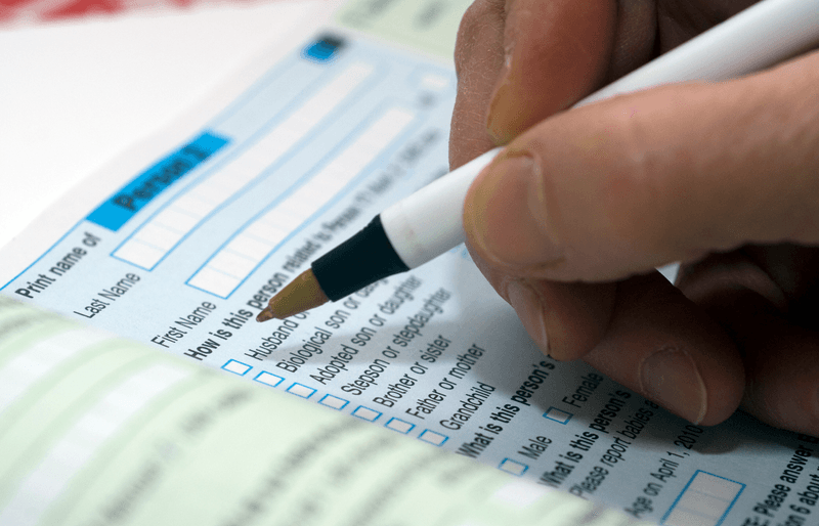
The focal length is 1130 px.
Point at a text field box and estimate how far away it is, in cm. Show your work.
Location: (235, 173)
Endpoints: (127, 261), (371, 64)
Apparent span = √((371 - 127)² + (261 - 64)²) = 314 px
Actual span ≈ 4.5 cm
Distance = focal length × actual span / apparent span = 1130 × 4.5 / 314 = 16.2 cm
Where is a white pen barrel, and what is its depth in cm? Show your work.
Location: (432, 215)
Endpoints: (397, 253), (494, 148)
Apparent span = √((494 - 397)² + (253 - 148)²) = 143 px
Actual span ≈ 1.6 cm
Distance = focal length × actual span / apparent span = 1130 × 1.6 / 143 = 12.6 cm
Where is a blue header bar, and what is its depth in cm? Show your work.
Location: (155, 181)
Endpoints: (96, 223), (218, 136)
Apparent span = √((218 - 96)² + (223 - 136)²) = 150 px
Actual span ≈ 2.1 cm
Distance = focal length × actual span / apparent span = 1130 × 2.1 / 150 = 15.8 cm
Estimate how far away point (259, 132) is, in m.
0.171
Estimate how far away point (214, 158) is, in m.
0.165
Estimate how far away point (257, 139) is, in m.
0.169
